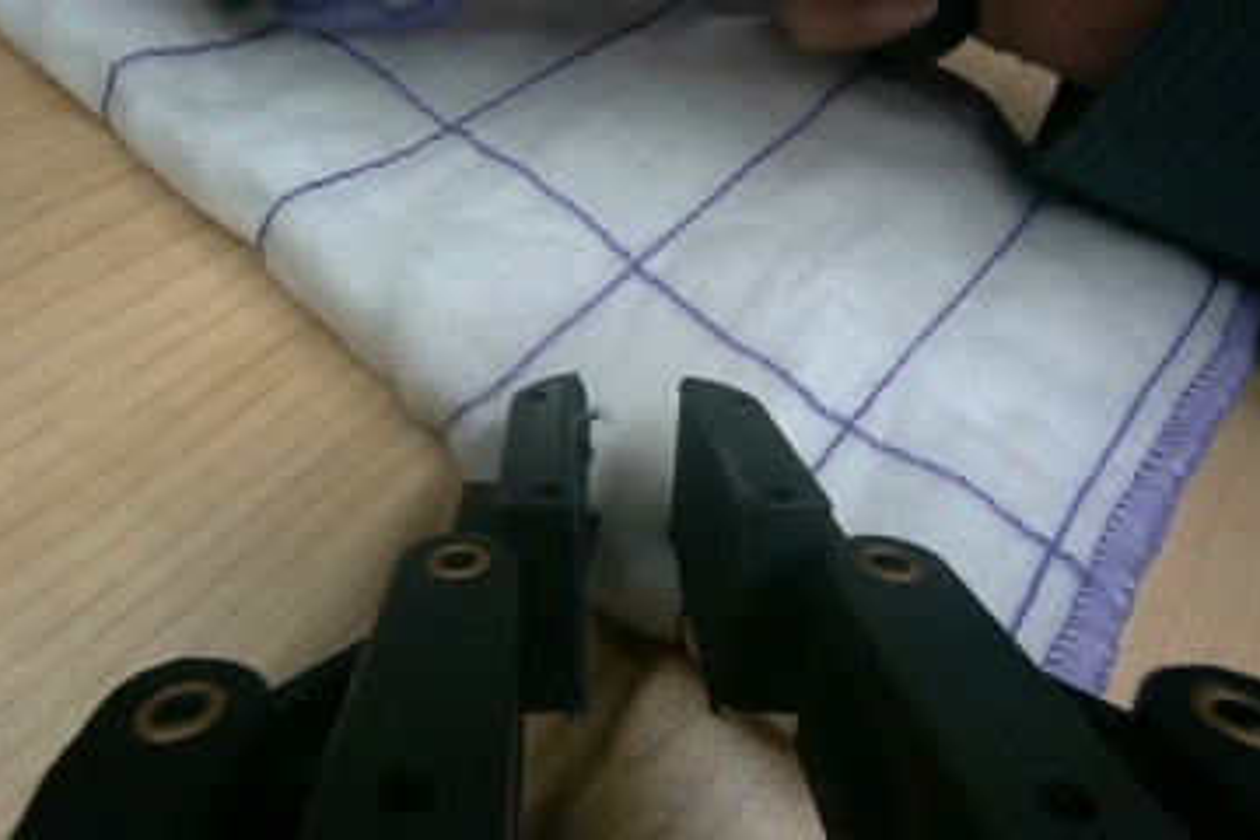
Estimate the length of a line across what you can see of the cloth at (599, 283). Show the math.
Real size ~ 21.9 cm
Endpoints: (35, 62), (1169, 508)
Size in the image = sqrt((1169 - 35)**2 + (508 - 62)**2) = 1219 px
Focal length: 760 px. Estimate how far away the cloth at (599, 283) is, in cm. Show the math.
Depth = focal length * real size / size in the image = 760 * 21.9 / 1219 = 13.7 cm
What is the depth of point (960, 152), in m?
0.160
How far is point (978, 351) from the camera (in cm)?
13.5
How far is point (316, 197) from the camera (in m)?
0.128
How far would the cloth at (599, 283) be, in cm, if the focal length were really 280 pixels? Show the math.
Depth = focal length * real size / size in the image = 280 * 21.9 / 1219 = 5.0 cm
